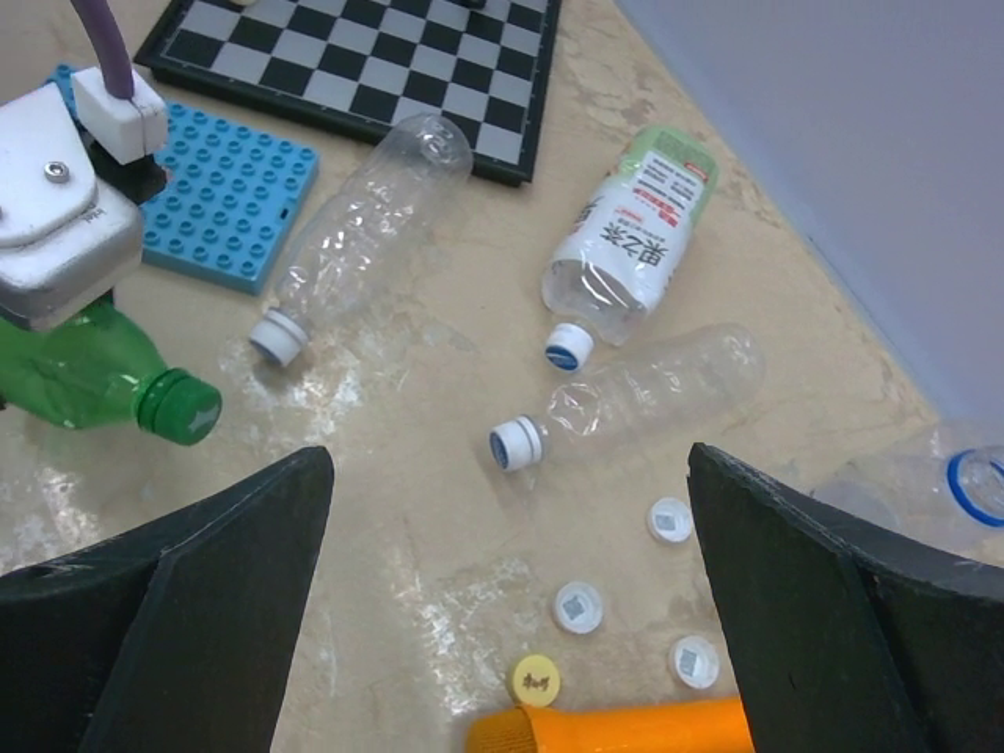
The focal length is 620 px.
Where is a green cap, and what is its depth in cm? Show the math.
Position in the image: (179, 407)
Opposite edges: (146, 391), (214, 425)
Apparent span = √((214 − 146)² + (425 − 391)²) = 76 px
Real span ≈ 3.1 cm
Depth = focal length × real span / apparent span = 620 × 3.1 / 76 = 25.3 cm
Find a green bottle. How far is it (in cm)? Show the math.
Position in the image: (91, 372)
Opposite edges: (102, 424), (118, 311)
Apparent span = √((118 − 102)² + (424 − 311)²) = 114 px
Real span ≈ 5.1 cm
Depth = focal length × real span / apparent span = 620 × 5.1 / 114 = 27.7 cm
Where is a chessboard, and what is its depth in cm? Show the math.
Position in the image: (342, 66)
Opposite edges: (198, 92), (545, 92)
Apparent span = 545 − 198 = 347 px
Real span ≈ 28.9 cm
Depth = focal length × real span / apparent span = 620 × 28.9 / 347 = 51.6 cm
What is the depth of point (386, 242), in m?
0.414
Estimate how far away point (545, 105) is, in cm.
58.3
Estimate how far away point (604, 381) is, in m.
0.401
